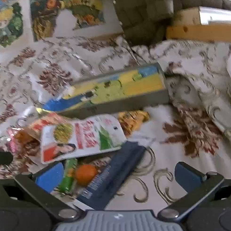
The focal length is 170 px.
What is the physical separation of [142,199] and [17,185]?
164 millimetres

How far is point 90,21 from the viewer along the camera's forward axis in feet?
3.711

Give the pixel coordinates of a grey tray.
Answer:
(116, 104)

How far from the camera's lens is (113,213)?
5.5 cm

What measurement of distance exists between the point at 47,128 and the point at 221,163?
32.2cm

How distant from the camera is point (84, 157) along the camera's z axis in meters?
0.308

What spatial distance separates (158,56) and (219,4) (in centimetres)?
43.8

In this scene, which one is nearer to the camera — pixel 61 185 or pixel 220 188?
pixel 220 188

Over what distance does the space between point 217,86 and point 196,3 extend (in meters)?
0.590

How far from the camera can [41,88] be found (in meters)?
0.671

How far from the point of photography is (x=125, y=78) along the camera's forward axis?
1.976 feet

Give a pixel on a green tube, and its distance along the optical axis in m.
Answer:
(68, 176), 0.252 m

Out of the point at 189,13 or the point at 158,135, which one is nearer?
the point at 158,135

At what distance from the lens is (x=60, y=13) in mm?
1062

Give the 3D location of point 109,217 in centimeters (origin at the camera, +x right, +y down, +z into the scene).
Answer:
(-0.2, 3.5, 5.2)

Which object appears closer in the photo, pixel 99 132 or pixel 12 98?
pixel 99 132

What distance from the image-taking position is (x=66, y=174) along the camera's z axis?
10.01 inches

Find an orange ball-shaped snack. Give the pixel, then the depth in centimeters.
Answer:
(85, 174), 24.9 centimeters

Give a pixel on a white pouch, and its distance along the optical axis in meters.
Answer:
(82, 139), 0.313 meters

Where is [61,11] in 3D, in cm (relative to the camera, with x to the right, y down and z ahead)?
(-39.4, -75.2, 105.8)

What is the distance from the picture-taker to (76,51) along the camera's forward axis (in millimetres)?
788

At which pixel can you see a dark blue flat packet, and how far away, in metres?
(114, 177), 0.234 metres

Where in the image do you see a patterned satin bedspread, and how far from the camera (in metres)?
(198, 108), 0.327 metres
